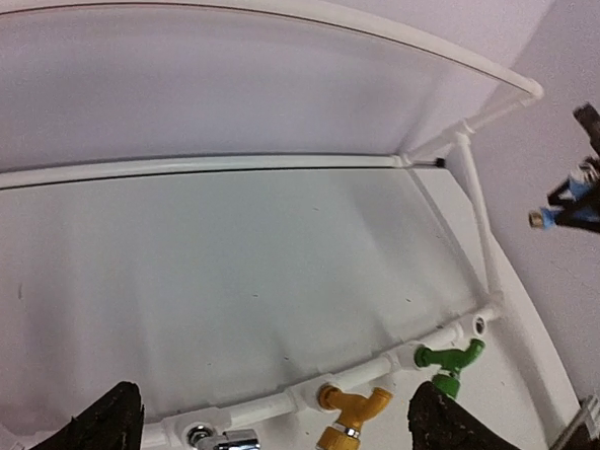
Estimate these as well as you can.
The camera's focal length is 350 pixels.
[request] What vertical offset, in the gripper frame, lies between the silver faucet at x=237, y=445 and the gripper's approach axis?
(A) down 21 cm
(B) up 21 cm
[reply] (A)
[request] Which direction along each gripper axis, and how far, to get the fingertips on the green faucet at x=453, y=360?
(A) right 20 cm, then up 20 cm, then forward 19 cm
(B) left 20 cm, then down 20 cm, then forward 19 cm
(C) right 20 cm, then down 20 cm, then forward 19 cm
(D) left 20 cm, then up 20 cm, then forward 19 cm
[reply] (C)
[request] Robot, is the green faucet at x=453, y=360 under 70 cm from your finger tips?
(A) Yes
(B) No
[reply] (A)
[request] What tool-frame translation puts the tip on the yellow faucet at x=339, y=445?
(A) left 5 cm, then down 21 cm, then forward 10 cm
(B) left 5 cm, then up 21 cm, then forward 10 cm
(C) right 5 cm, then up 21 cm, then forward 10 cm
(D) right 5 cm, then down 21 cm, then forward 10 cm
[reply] (D)
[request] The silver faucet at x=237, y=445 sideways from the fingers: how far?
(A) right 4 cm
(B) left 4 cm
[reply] (B)
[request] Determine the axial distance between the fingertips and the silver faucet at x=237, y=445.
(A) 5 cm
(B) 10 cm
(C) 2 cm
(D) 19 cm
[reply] (B)
